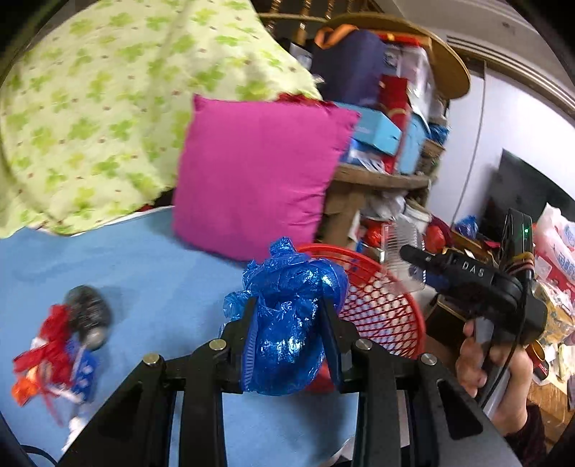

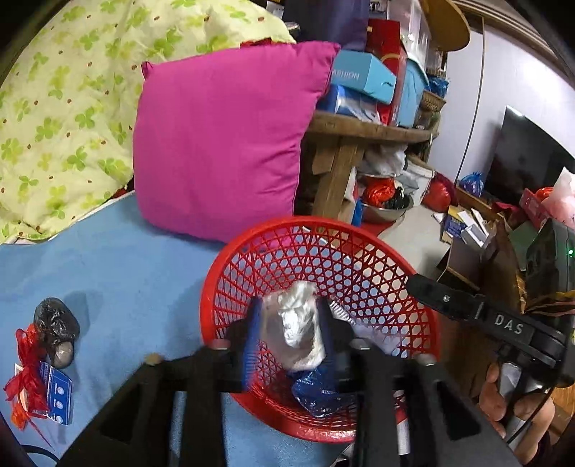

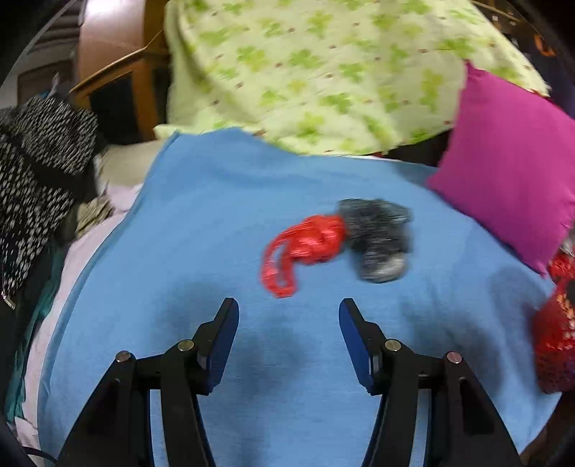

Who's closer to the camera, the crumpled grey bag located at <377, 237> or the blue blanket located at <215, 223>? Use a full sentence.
Of the crumpled grey bag located at <377, 237> and the blue blanket located at <215, 223>, nearest the camera position is the crumpled grey bag.
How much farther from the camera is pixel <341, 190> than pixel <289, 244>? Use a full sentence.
In this image, pixel <341, 190> is behind pixel <289, 244> by roughly 14.8 cm.
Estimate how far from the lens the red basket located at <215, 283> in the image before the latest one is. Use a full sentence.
The camera depth at the red basket located at <215, 283> in the image before the latest one is 17.6 cm.
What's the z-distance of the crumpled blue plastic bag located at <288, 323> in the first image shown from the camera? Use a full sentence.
The photo places the crumpled blue plastic bag located at <288, 323> in the first image shown at a depth of 11.0 cm.
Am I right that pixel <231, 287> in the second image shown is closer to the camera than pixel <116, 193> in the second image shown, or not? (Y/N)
Y
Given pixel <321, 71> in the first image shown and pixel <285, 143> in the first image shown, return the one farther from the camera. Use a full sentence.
Of the two, pixel <321, 71> in the first image shown and pixel <285, 143> in the first image shown, the farther is pixel <321, 71> in the first image shown.
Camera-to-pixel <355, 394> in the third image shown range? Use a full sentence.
The estimated depth of pixel <355, 394> in the third image shown from the camera is 15.3 cm.
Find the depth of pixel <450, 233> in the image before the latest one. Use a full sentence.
Seen from the camera, pixel <450, 233> in the image before the latest one lies at a depth of 128.5 cm.
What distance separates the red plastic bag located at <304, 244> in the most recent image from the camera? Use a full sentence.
The photo places the red plastic bag located at <304, 244> in the most recent image at a depth of 24.9 cm.
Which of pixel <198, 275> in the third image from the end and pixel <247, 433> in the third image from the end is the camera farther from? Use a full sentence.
Ranking pixel <198, 275> in the third image from the end and pixel <247, 433> in the third image from the end by depth, the farther comes out as pixel <198, 275> in the third image from the end.
